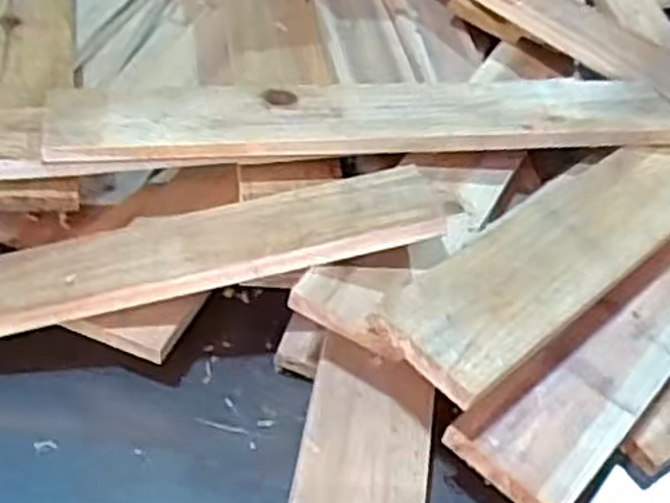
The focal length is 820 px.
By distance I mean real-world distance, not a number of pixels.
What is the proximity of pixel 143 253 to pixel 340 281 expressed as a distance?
0.133 m

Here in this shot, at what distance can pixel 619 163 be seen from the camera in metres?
0.631

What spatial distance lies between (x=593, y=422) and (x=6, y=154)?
0.422m

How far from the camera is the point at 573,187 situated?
0.596 m

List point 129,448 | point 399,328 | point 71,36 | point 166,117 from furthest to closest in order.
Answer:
point 71,36 > point 166,117 > point 129,448 > point 399,328

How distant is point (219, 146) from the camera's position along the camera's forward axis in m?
0.573

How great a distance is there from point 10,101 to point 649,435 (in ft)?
1.697

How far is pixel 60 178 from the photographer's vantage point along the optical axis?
22.23 inches

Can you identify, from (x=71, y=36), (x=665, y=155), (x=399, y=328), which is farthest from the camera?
(x=71, y=36)

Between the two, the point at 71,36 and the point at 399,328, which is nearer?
the point at 399,328

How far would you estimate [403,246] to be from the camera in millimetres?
517

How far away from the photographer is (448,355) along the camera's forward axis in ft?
1.495

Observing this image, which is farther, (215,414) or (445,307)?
(215,414)

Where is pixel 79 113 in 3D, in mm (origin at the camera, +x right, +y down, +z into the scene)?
(-179, -97, 579)

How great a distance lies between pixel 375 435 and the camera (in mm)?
513

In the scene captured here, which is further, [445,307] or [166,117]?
[166,117]

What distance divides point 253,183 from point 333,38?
245 millimetres

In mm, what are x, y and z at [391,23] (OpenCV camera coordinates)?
(56, -229, 824)

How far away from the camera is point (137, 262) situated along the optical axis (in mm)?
529

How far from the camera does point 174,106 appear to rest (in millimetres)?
596

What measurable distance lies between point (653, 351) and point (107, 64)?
62.7cm

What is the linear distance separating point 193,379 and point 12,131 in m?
0.218

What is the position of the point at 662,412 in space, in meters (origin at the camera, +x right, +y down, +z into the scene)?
(0.224, 0.110, 0.558)
